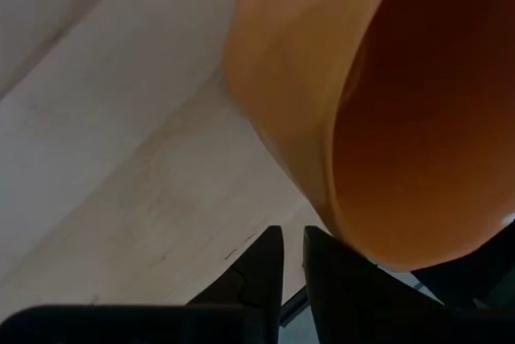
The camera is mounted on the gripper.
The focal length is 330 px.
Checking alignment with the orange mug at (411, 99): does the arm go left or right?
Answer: Right.
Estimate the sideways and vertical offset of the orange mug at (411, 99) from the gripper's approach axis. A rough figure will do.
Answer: 0.06 metres right, then 0.04 metres up.
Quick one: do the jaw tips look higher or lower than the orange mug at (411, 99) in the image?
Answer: Lower.
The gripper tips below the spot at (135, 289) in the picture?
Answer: No.
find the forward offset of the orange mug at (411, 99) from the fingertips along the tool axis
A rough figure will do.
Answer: 0.06 metres.
